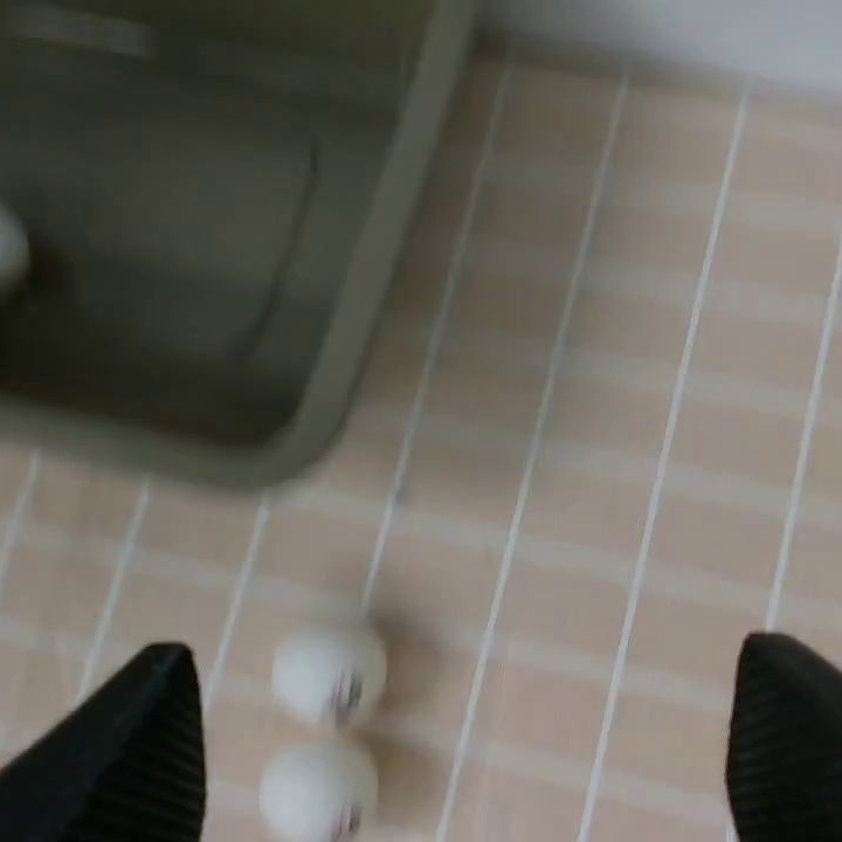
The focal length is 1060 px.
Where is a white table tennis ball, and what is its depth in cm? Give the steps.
Location: (317, 791)
Endpoints: (260, 789), (378, 789)
Size in the image = 378 - 260 = 118 px
Real size ≈ 4.3 cm
Depth = focal length × real size / size in the image = 1060 × 4.3 / 118 = 38.6 cm
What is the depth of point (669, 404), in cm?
42.0
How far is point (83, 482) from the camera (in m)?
0.441
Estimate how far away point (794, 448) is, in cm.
40.9
